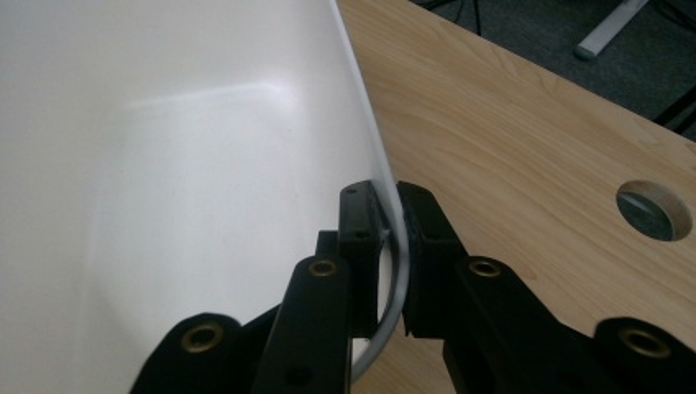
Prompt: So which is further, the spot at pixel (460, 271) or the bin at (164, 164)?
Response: The farther one is the bin at (164, 164).

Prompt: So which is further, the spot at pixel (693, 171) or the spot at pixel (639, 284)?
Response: The farther one is the spot at pixel (693, 171).

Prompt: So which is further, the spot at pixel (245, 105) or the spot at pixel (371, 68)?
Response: The farther one is the spot at pixel (371, 68).

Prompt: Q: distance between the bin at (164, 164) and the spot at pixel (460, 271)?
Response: Close to 240 mm.

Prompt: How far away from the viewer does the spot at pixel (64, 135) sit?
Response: Estimated at 227 mm.

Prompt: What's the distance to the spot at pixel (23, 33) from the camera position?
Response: About 206 mm.

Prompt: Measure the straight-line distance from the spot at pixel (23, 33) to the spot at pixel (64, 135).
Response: About 59 mm, straight-line.

